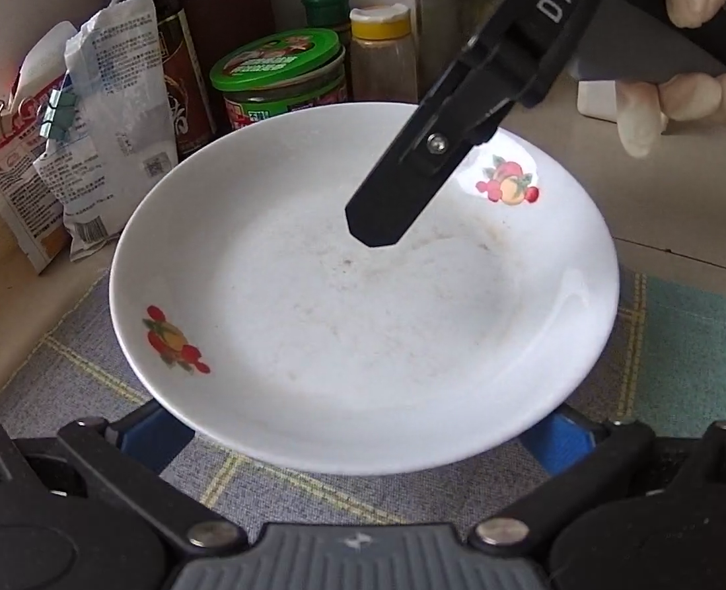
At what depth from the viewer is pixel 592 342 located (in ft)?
0.399

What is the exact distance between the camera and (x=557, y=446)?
0.107 m

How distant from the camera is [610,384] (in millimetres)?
212

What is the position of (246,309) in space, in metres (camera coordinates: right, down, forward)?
(-0.041, 0.005, 0.171)

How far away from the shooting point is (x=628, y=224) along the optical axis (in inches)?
11.30

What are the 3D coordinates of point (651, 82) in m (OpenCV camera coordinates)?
(0.107, -0.077, 0.147)

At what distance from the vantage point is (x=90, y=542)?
2.06 inches

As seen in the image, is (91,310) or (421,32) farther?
(421,32)

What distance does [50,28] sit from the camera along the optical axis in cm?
30.1

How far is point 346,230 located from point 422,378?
0.248ft

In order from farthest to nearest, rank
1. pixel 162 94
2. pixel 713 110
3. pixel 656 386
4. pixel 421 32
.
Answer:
pixel 421 32, pixel 162 94, pixel 656 386, pixel 713 110

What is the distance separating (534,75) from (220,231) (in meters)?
0.134

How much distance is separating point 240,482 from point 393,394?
3.80 inches

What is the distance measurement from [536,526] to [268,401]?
0.309 ft

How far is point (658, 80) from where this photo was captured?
0.145m

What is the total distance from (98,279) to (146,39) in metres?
0.167

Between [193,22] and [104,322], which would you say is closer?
[104,322]

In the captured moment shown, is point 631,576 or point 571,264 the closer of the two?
point 631,576

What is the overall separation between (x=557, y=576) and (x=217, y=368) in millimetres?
118

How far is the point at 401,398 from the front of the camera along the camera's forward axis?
145 millimetres

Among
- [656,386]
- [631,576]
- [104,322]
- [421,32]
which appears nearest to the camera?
[631,576]

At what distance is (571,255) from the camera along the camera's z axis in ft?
0.510

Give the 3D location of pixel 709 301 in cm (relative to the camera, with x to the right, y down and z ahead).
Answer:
(19.9, 0.6, 23.3)
